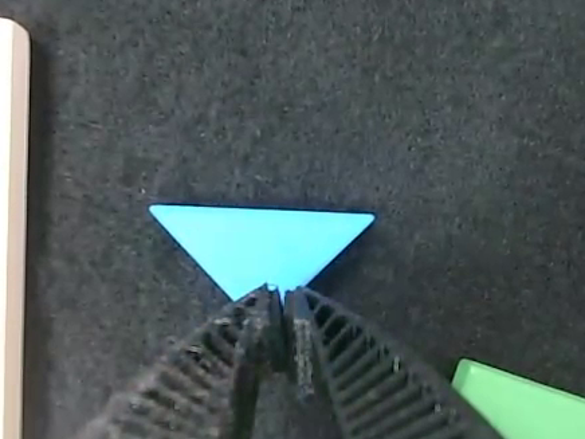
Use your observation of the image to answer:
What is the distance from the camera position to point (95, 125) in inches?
5.52

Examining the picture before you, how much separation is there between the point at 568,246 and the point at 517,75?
0.139 feet

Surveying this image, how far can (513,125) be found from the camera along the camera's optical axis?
0.465ft

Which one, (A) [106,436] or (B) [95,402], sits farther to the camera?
(B) [95,402]

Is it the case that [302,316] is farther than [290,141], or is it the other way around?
[290,141]

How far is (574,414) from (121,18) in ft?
0.444

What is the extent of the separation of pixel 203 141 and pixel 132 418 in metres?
0.067

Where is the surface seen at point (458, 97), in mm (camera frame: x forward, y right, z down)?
(141, 39, -29)

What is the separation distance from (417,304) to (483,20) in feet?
0.225

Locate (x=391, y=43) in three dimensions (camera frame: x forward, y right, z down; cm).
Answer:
(14.1, 2.3, -4.1)

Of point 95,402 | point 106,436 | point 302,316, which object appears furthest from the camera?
point 95,402

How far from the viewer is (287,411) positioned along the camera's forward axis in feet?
0.461

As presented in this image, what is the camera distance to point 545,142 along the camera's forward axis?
5.59 inches

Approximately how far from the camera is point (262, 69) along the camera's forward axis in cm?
14.1

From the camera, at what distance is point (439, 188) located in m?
0.141

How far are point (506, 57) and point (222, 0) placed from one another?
0.221 ft

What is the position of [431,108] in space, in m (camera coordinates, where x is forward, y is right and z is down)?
(0.141, 0.033, -0.026)

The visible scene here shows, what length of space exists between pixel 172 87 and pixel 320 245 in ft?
0.160

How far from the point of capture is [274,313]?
12.5 centimetres

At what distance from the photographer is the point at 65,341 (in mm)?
140

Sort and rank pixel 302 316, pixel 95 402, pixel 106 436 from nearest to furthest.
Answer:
pixel 106 436, pixel 302 316, pixel 95 402

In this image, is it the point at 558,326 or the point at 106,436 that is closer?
the point at 106,436

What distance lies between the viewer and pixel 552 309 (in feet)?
0.465
